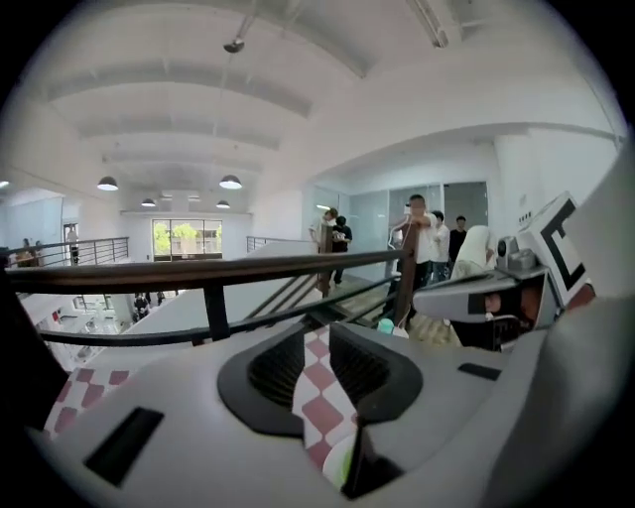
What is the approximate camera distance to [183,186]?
4224 mm

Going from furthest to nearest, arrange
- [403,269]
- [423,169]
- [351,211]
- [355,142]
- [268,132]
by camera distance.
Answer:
[351,211] → [268,132] → [423,169] → [355,142] → [403,269]

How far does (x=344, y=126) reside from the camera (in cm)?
189.9

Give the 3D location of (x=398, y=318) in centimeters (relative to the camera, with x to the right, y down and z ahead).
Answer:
(89.9, 73.7, 145.7)

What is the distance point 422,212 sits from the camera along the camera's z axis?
124.3 centimetres

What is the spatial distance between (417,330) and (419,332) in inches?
1.91

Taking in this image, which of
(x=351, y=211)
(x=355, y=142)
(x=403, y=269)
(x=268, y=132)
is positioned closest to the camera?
(x=403, y=269)

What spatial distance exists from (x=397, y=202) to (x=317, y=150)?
7.307ft

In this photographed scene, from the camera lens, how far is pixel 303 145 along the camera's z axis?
109.95 inches

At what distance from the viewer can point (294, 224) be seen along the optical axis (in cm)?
349.8

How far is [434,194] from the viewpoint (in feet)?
8.62

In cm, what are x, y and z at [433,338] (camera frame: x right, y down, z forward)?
(142.4, 106.2, 141.4)

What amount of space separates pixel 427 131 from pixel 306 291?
260.9cm

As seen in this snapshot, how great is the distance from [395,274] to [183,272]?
1389 millimetres

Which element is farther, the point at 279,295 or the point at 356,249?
the point at 356,249

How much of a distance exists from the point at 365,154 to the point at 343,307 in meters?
2.32

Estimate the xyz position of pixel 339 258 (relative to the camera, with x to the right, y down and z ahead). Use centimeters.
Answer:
(10.6, 2.8, 68.5)

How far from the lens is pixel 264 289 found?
6.292 ft

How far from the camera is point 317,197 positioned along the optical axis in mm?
3675

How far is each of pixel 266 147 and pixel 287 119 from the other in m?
1.08

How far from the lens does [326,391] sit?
300 millimetres

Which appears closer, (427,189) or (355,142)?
(355,142)

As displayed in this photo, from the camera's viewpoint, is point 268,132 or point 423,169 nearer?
point 423,169
